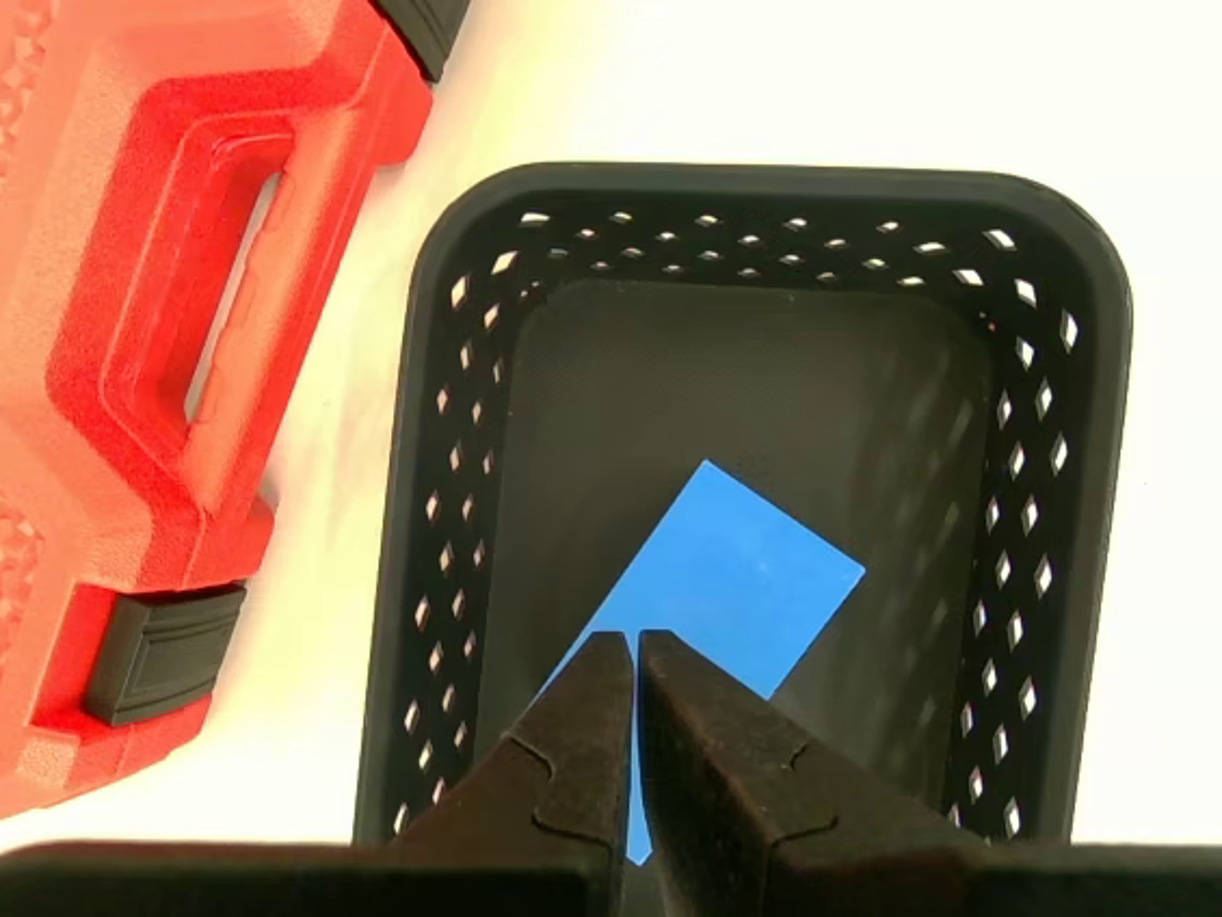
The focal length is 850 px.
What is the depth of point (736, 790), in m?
0.06
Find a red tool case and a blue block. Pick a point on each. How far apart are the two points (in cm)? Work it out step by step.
Red tool case: at (50, 528), depth ≈ 19.3 cm
Blue block: at (729, 574), depth ≈ 17.2 cm
Offset across the image ≈ 15.2 cm
Depth offset = 19.3 − 17.2 = 2.1 cm
Straight-line distance = √(offset across the image² + depth offset²) = √(15.2² + 2.1²) = 15.3 cm
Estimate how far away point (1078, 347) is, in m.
0.16
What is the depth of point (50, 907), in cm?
3.4
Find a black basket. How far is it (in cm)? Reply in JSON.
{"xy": [892, 347], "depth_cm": 21.5}
